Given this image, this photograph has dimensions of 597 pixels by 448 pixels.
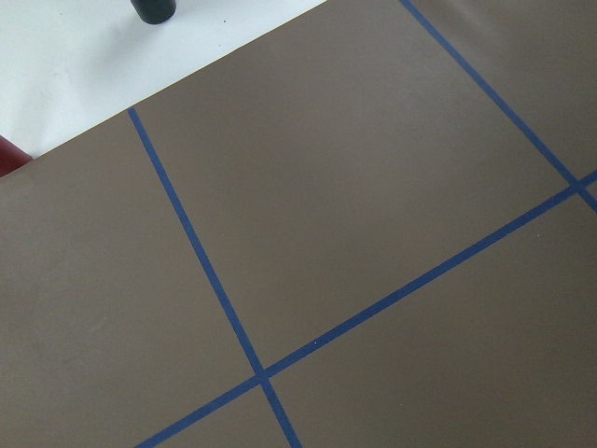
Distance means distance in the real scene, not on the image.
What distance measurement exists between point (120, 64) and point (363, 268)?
1.840 feet

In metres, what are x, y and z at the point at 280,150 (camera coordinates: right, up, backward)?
(-0.023, 0.094, -0.540)

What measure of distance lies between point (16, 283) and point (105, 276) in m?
0.115

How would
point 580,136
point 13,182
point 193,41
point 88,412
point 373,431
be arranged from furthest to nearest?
1. point 193,41
2. point 13,182
3. point 580,136
4. point 88,412
5. point 373,431

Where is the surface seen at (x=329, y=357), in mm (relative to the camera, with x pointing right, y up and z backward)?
(32, -137, -452)

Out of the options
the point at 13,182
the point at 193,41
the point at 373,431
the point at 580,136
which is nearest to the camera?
the point at 373,431

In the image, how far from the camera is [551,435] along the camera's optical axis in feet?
1.327

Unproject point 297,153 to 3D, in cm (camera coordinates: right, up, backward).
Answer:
(-0.2, 9.0, -53.6)

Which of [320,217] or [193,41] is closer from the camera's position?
[320,217]

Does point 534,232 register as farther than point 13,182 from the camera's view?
No

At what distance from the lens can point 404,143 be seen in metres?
0.522

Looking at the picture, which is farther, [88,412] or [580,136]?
[580,136]

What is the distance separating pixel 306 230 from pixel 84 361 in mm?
288

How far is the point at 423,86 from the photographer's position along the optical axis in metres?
0.544

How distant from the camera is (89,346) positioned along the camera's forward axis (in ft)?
1.600

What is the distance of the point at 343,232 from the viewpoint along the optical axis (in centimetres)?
49.5

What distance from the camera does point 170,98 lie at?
587 mm

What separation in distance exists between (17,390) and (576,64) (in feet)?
2.485

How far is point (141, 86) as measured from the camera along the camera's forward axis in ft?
2.359

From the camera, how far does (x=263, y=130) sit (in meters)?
0.552

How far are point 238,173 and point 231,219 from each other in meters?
0.061

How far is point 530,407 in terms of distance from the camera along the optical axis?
414 millimetres

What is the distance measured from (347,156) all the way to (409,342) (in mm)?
225
